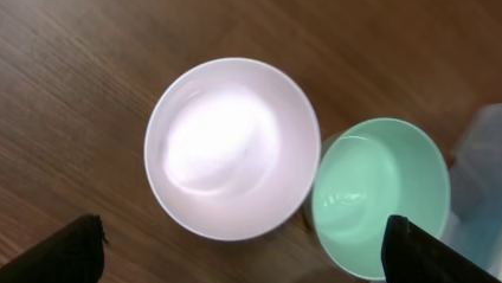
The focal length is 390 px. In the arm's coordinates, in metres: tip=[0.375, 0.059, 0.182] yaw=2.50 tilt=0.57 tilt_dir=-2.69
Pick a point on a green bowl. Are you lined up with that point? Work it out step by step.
Green bowl: at (383, 168)
Spot straight below the gripper: (167, 154)
Gap right in the image ≈ 0.186 m
Gap up in the image ≈ -0.016 m
Image right, in the arm's axes = (cos(yaw), sin(yaw)) = (cos(2.50), sin(2.50)) = (-0.801, 0.598)
Image up, in the arm's axes = (-sin(yaw), cos(yaw)) = (-0.598, -0.801)
Move = gap right × image right + gap up × image up = 0.186 × (-0.801, 0.598) + (-0.016) × (-0.598, -0.801) = (-0.139, 0.124) m
New position = tip + move = (0.375, 0.059) + (-0.139, 0.124) = (0.236, 0.183) m
Distance to move = √((-0.139)² + 0.124²) = 0.186 m
Lined up (within 0.02 m)? 0.186 ≥ 0.02, so no
